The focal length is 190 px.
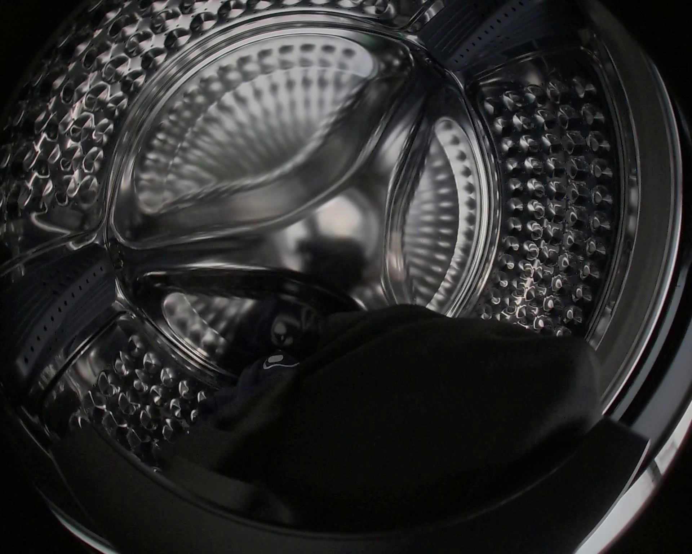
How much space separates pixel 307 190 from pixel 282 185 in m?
0.02

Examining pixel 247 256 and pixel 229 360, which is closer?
pixel 247 256

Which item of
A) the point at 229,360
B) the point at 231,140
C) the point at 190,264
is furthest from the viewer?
the point at 229,360

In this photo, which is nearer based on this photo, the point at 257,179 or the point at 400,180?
the point at 257,179

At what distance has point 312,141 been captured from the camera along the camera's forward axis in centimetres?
13.6

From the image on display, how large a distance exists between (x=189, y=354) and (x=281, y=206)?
0.22m

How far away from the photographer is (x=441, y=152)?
0.577 ft

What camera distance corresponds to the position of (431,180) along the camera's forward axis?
0.18 meters

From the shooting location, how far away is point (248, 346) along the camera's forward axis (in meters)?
0.22

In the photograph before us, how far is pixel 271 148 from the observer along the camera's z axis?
0.432 feet

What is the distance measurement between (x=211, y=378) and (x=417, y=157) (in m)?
0.36

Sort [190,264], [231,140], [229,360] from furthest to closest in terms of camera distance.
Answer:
[229,360], [190,264], [231,140]

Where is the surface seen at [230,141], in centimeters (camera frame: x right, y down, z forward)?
(-9.9, -11.6, 12.3)

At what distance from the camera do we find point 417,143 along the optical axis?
0.516 ft

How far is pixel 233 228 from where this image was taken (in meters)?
0.14

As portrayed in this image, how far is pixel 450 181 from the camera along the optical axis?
0.19 metres

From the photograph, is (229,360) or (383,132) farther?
(229,360)

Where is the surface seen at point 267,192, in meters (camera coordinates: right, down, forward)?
(-0.063, -0.067, 0.136)

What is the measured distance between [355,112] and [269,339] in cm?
27.3

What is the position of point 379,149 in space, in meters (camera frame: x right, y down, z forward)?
(0.029, -0.111, 0.144)

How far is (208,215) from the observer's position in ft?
0.44

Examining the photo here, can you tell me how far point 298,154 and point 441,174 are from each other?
0.517 ft

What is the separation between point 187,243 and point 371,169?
0.587ft
